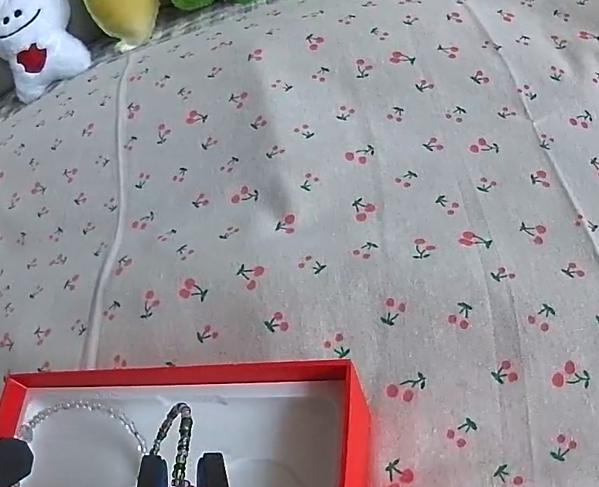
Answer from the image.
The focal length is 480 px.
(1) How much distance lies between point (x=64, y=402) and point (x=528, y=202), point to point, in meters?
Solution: 0.280
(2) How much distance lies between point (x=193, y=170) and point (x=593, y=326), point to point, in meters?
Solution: 0.277
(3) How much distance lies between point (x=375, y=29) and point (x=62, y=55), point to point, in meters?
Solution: 0.397
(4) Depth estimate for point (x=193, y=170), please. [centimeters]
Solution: 34.3
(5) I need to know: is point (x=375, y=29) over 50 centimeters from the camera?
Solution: Nope
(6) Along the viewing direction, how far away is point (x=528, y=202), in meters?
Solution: 0.257
